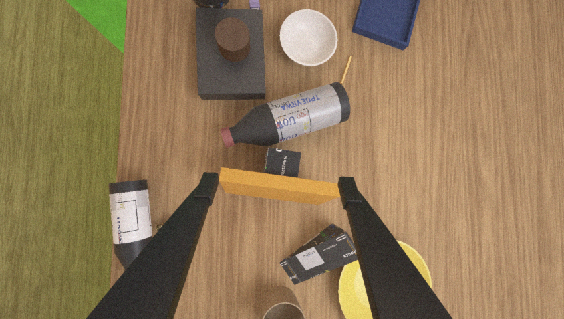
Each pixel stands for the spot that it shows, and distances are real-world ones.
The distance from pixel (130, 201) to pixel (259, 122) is 8 inches.
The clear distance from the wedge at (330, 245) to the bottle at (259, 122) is 6 inches.
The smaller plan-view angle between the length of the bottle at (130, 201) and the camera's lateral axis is 83 degrees.
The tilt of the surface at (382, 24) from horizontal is 0 degrees.
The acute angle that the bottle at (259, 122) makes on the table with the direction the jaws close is 21 degrees.
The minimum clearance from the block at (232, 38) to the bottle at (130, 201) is 6 inches.
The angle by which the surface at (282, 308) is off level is 0 degrees.
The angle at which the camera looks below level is 83 degrees.
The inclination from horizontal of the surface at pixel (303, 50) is 0 degrees.
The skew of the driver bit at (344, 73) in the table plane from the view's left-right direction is 71 degrees.
